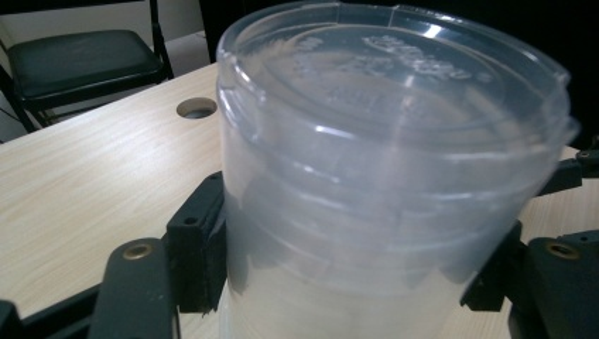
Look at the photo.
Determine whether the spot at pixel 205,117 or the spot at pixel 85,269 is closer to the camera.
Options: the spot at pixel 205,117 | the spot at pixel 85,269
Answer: the spot at pixel 85,269
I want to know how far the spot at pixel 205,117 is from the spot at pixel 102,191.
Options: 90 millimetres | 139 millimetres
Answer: 139 millimetres
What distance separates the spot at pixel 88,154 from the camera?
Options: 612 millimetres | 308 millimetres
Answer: 308 millimetres
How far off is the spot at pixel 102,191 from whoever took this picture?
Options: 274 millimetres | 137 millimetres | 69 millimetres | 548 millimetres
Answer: 274 millimetres
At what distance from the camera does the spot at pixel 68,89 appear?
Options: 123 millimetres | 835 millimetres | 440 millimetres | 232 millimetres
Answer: 835 millimetres
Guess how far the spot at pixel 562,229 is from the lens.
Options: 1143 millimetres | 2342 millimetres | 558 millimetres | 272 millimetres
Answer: 272 millimetres
